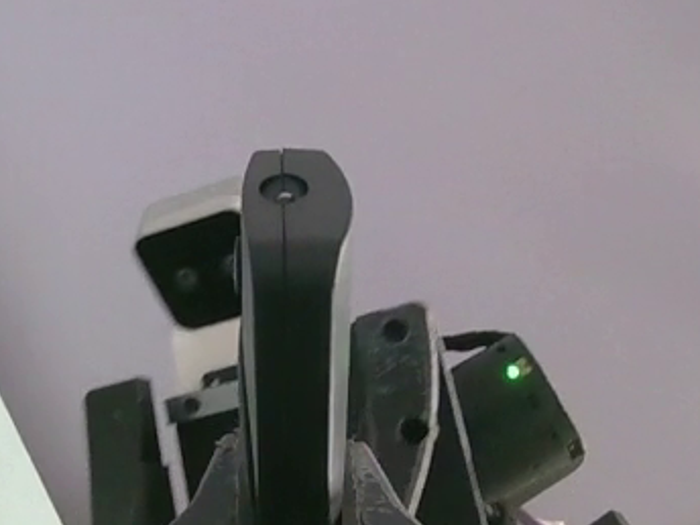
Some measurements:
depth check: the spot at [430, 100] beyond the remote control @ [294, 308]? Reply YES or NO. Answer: YES
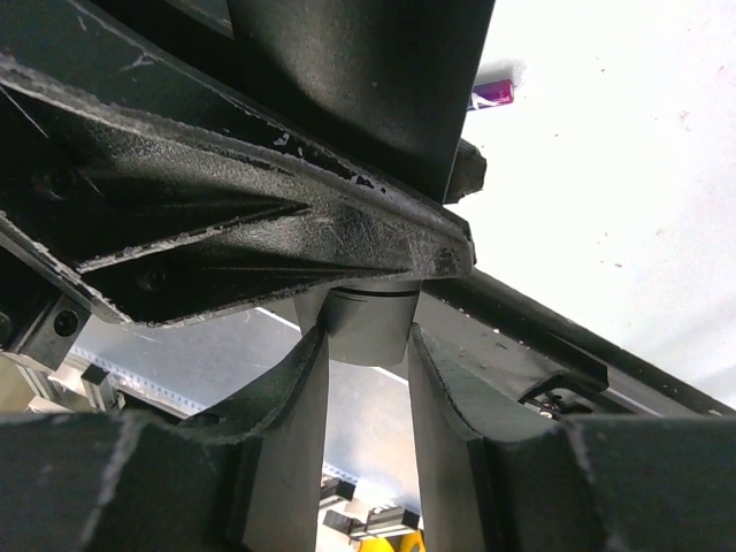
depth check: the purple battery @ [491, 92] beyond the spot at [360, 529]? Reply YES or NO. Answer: NO
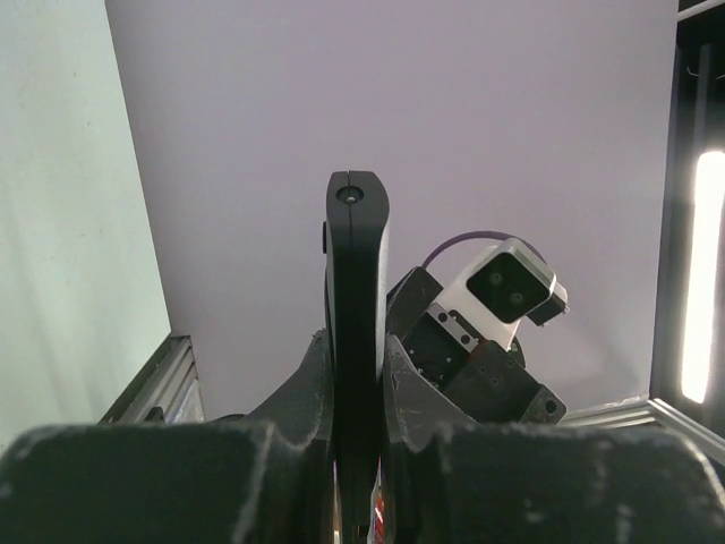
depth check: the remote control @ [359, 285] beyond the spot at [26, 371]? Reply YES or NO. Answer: NO
